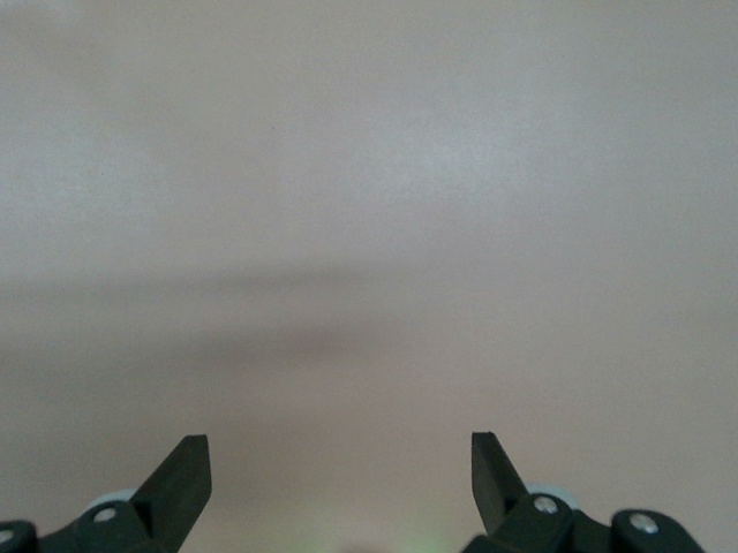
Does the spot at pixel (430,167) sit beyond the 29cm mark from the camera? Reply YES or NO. YES
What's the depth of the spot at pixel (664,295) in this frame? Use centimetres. Close to 61.6cm.
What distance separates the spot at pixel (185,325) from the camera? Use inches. Estimated at 25.3in.
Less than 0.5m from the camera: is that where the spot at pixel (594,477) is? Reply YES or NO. NO
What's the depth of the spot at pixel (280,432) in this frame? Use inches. Somewhere near 26.3in.
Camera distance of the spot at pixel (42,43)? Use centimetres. Somewhere near 58.3cm.
